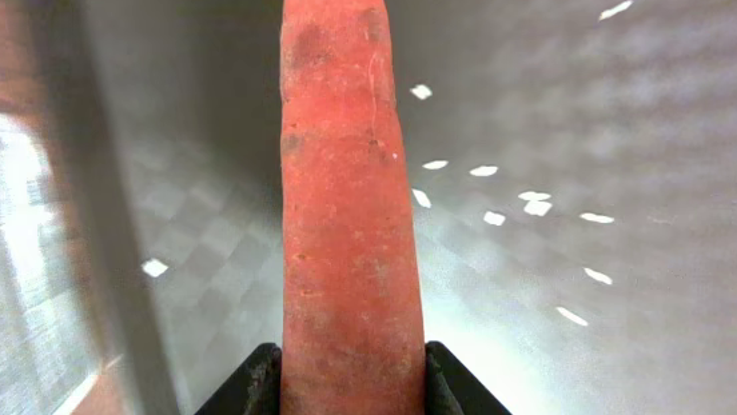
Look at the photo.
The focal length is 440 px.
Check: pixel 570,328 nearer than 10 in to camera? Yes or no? Yes
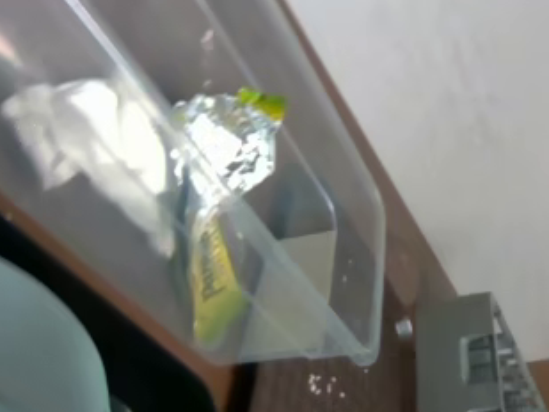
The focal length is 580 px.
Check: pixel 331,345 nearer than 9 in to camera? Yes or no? No
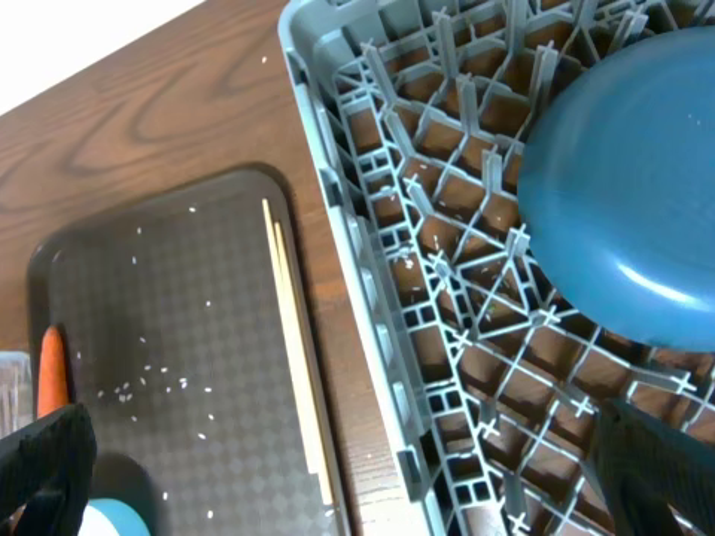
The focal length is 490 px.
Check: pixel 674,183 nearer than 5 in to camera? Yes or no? No
